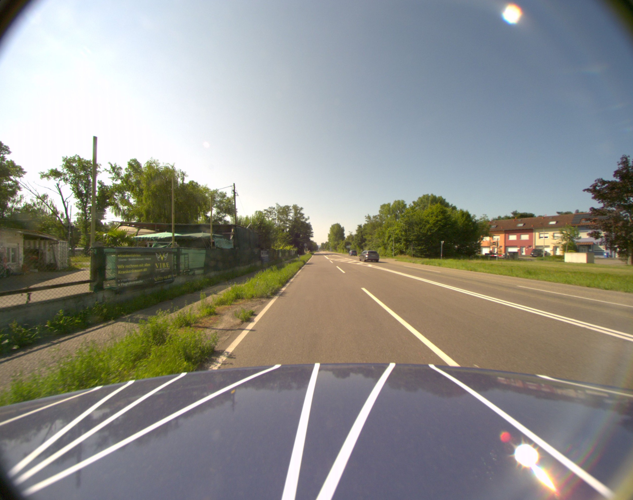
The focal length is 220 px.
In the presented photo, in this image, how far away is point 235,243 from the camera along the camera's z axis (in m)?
16.1

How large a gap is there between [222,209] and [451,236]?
60.7 m

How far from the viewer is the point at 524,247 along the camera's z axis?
177ft

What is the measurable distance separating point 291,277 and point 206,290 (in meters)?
4.31

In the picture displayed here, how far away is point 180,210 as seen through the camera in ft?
82.9

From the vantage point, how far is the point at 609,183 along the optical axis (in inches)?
809

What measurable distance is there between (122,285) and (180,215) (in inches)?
811

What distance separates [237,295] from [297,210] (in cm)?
7147

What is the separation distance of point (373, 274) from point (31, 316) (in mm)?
13671

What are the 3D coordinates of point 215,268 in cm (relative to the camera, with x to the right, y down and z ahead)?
(-573, 88, 1246)

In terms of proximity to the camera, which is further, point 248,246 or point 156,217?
point 156,217

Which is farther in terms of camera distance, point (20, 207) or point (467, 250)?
point (20, 207)

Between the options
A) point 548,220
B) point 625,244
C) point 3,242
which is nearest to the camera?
point 3,242

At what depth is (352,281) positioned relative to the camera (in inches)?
455

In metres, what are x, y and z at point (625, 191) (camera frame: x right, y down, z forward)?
(28.03, -5.56, 20.24)

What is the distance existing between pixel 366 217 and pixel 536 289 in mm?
63063

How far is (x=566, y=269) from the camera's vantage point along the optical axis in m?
18.4

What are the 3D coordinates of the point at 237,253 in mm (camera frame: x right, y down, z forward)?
(-5641, 31, 15565)

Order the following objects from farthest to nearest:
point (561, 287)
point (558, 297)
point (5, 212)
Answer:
point (5, 212) → point (561, 287) → point (558, 297)

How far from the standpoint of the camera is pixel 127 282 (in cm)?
669

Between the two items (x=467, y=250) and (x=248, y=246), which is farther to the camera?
(x=467, y=250)

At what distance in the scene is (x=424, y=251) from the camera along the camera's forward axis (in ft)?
129

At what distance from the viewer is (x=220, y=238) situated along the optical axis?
1397 cm
